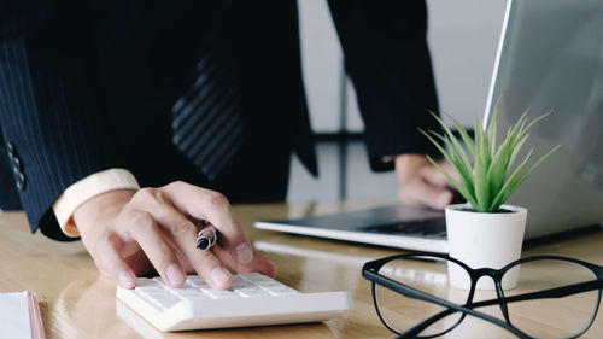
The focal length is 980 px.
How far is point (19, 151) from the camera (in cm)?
97.6
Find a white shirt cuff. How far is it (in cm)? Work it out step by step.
Pixel: (88, 193)
Edges: (56, 216), (127, 170)
Size in pixels = sqrt((127 - 56)^2 + (216 - 170)^2) = 85 px
Physical size ≈ 7.9 cm
Distance = focal length * physical size / size in pixels = 980 * 7.9 / 85 = 91.1 cm
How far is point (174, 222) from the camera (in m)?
0.78
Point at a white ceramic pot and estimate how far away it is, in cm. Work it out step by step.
Pixel: (484, 243)
Edges: (449, 280), (517, 208)
Size in pixels = sqrt((517 - 449)^2 + (280 - 208)^2) = 99 px
Physical size ≈ 7.7 cm
Distance = focal length * physical size / size in pixels = 980 * 7.7 / 99 = 76.2 cm
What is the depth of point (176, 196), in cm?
80.1
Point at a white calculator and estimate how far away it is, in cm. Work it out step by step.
Pixel: (228, 304)
Edges: (117, 297), (349, 304)
Size in pixels = sqrt((349 - 117)^2 + (304 - 297)^2) = 232 px
Physical size ≈ 15.6 cm
Distance = focal length * physical size / size in pixels = 980 * 15.6 / 232 = 65.9 cm
